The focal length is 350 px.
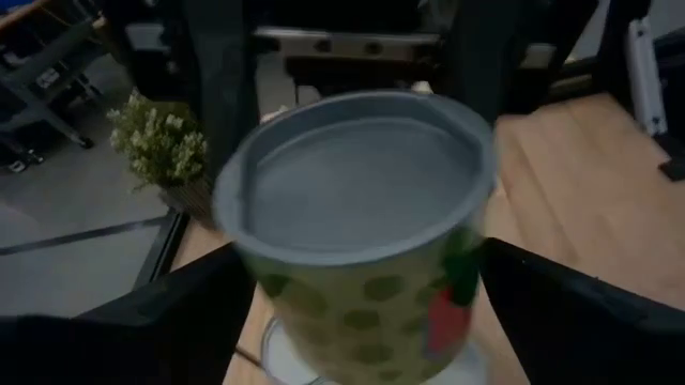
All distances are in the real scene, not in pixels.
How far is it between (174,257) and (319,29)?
541mm

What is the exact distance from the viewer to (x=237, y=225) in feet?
0.250

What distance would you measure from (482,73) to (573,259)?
1.183 feet

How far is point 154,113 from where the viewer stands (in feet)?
1.468

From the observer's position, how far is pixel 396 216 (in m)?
0.080

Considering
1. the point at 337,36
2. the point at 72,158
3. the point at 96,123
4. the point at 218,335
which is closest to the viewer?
the point at 218,335

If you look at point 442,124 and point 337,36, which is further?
point 337,36

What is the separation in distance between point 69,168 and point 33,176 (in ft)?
1.284

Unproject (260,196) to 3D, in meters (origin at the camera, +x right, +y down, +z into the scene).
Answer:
(-0.022, 0.000, 0.090)

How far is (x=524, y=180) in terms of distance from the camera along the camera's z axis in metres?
0.471

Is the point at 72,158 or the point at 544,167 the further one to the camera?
the point at 72,158

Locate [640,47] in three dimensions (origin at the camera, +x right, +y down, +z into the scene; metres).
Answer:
(0.392, -0.197, 0.454)

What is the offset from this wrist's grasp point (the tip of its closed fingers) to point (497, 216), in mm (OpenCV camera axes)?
(187, 8, 337)

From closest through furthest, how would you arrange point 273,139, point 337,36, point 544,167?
point 273,139
point 337,36
point 544,167

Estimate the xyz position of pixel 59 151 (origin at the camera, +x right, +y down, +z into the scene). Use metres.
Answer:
(-2.672, -0.418, 3.209)

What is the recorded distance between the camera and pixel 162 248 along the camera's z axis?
56.9 cm

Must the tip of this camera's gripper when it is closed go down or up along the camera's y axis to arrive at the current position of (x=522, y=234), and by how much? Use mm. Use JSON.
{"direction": "down", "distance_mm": 28}

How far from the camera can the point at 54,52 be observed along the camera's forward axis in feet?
9.680

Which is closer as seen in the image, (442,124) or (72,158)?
(442,124)

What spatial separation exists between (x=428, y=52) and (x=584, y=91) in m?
0.542

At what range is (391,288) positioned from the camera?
70 mm

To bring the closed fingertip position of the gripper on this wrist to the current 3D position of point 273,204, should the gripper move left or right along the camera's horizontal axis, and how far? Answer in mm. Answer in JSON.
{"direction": "left", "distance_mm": 28}

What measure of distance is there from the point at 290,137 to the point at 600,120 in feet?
1.854

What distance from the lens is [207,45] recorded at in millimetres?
101

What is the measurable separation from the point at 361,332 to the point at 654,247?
436 mm

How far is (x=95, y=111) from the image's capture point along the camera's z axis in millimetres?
3584

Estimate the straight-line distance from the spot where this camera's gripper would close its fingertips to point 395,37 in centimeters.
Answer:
8.3
